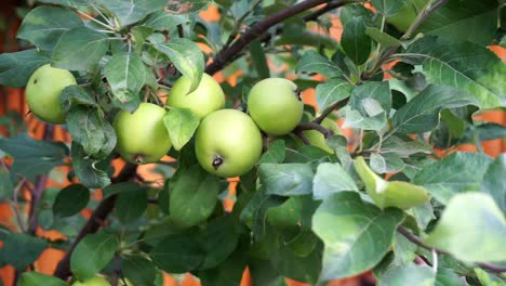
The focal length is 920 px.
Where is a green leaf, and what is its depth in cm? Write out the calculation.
Pixel: (353, 234)
Edges: (320, 280), (375, 207)
Apparent size = √((375 − 320)² + (280 − 207)²) = 91 px
Actual size ≈ 6.7 cm
Depth = focal length × actual size ÷ apparent size = 920 × 6.7 ÷ 91 = 67.7 cm
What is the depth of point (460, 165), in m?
0.739
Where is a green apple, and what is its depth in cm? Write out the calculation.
Pixel: (227, 143)
Edges: (215, 112), (240, 174)
Apparent size = √((240 − 215)² + (174 − 112)²) = 67 px
Actual size ≈ 6.4 cm
Depth = focal length × actual size ÷ apparent size = 920 × 6.4 ÷ 67 = 87.9 cm
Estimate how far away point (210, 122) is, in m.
0.868
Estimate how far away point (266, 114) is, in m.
0.890
